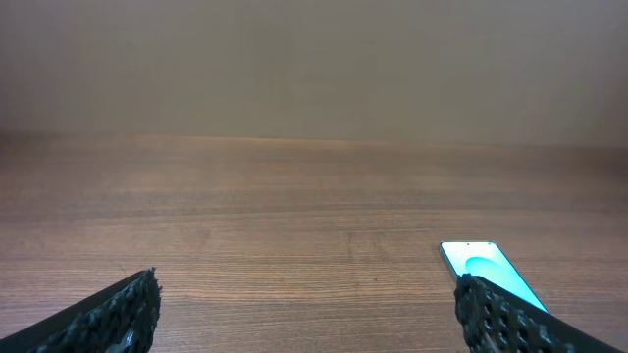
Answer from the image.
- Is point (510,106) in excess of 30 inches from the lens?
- No.
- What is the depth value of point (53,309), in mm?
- 276 millimetres.
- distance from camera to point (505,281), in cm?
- 32 centimetres.
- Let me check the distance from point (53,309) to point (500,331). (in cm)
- 35 centimetres.
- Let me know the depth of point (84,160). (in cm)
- 51 centimetres.
